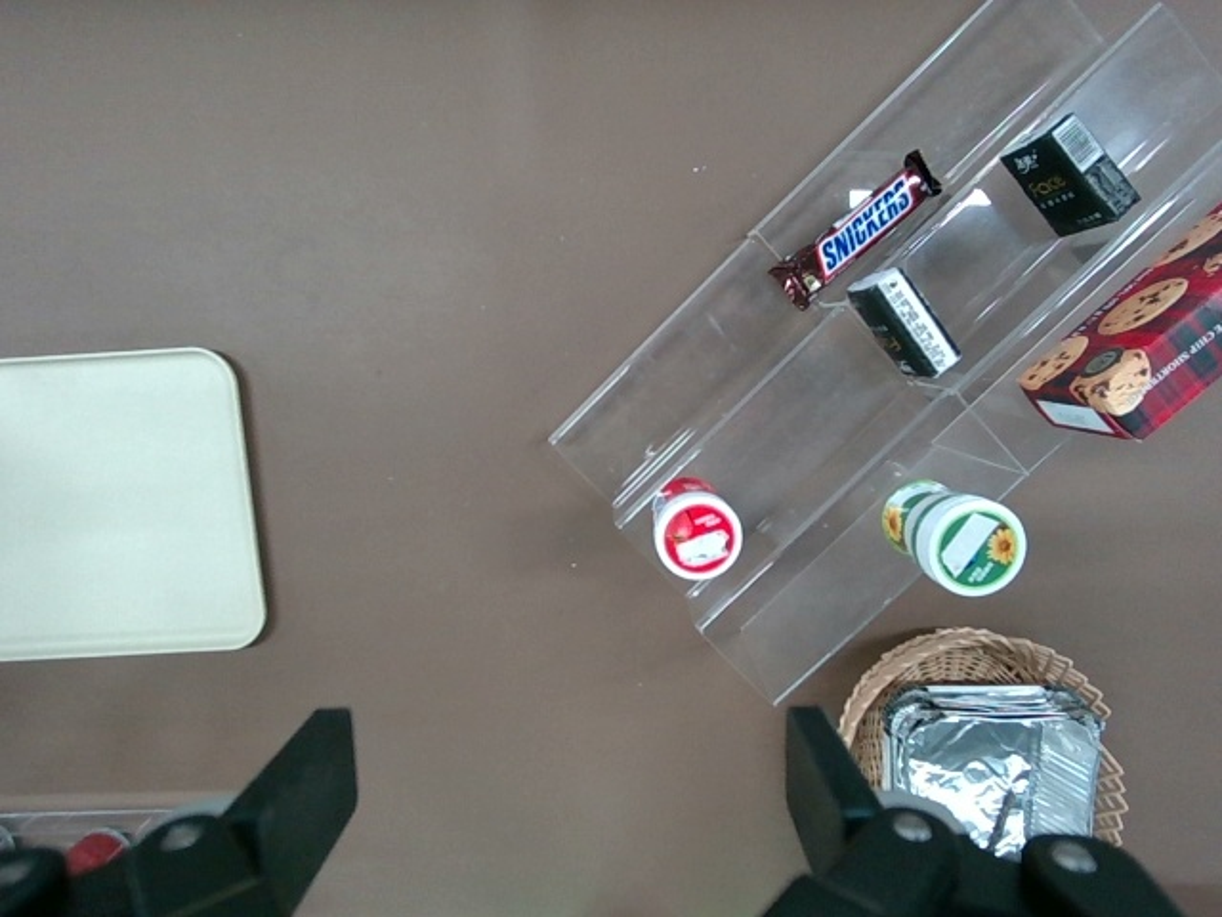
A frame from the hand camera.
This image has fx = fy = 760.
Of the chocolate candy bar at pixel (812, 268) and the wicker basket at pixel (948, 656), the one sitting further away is the wicker basket.
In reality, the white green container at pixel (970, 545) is 4.7 centimetres wide.
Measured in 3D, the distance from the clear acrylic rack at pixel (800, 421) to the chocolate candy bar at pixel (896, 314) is 18.9 centimetres.
